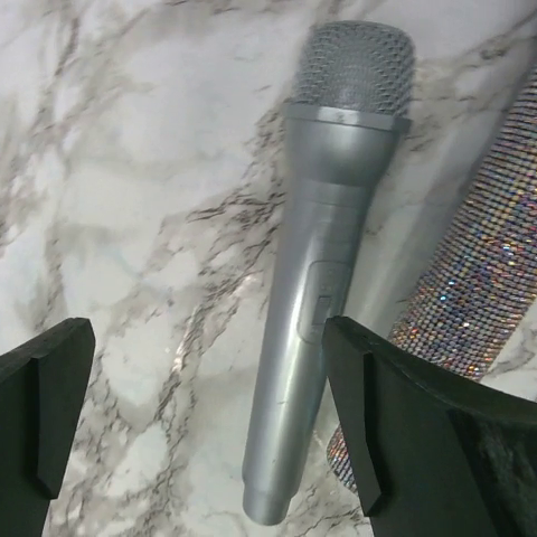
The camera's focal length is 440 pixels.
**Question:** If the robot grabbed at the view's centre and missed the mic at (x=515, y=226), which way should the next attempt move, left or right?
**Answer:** right

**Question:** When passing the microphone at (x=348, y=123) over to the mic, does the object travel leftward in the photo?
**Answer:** no

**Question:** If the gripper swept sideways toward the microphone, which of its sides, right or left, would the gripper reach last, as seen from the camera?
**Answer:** right

